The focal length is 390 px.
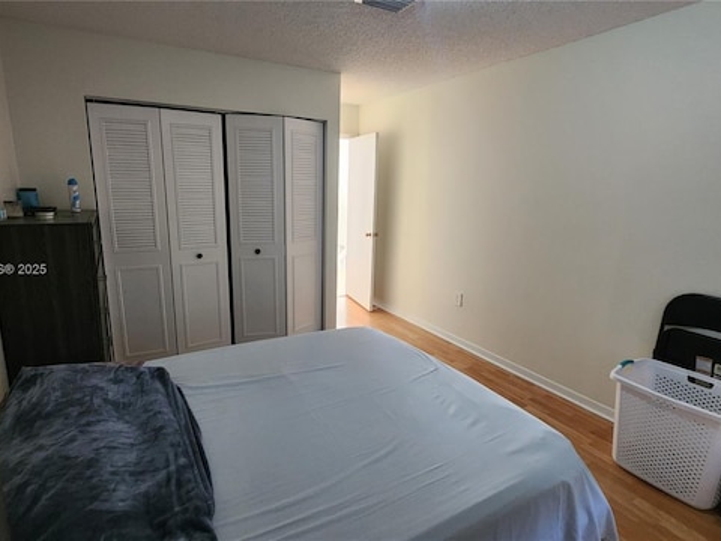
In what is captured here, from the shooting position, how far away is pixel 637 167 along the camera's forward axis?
238cm

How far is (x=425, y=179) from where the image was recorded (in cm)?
390

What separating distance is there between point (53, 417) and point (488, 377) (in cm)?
280

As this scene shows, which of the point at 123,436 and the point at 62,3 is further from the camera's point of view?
the point at 62,3

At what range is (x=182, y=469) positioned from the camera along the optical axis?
103cm

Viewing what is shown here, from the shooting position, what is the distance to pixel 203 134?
111 inches

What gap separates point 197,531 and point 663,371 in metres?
2.42

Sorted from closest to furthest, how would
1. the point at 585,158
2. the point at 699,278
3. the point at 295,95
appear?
the point at 699,278, the point at 585,158, the point at 295,95

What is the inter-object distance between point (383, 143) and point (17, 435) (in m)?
4.05

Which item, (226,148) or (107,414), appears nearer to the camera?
(107,414)

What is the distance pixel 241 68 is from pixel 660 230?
115 inches

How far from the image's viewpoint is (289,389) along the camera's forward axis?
1.63 meters

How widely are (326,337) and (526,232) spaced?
5.88 feet

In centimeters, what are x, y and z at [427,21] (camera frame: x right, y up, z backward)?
(37, 142, -228)

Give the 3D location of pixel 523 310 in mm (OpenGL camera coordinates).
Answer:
(1242, -308, -3119)

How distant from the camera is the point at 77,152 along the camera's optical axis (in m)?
2.42

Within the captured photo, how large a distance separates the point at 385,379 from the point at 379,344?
38 centimetres

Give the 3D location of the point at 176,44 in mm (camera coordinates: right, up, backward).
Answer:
(-1248, 1525, -2574)

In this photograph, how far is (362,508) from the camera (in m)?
1.07

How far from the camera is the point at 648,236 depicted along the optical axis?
2.38 meters

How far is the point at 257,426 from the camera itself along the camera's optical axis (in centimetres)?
138

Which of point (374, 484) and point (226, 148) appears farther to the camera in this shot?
point (226, 148)

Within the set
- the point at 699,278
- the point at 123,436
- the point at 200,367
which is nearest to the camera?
the point at 123,436
